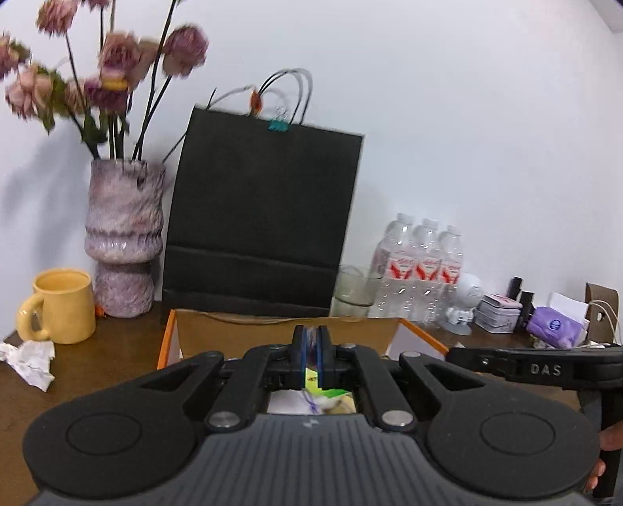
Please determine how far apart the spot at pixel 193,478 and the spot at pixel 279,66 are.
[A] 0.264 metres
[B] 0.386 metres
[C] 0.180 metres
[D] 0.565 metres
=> D
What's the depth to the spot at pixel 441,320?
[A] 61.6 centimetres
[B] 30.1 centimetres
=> A
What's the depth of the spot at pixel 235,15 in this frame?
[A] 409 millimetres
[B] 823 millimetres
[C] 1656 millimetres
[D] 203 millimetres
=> A
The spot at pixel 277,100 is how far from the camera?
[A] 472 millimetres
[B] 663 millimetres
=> A
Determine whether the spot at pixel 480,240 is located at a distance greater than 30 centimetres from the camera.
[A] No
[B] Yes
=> B
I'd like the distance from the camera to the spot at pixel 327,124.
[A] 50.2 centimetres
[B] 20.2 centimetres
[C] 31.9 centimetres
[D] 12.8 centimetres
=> A
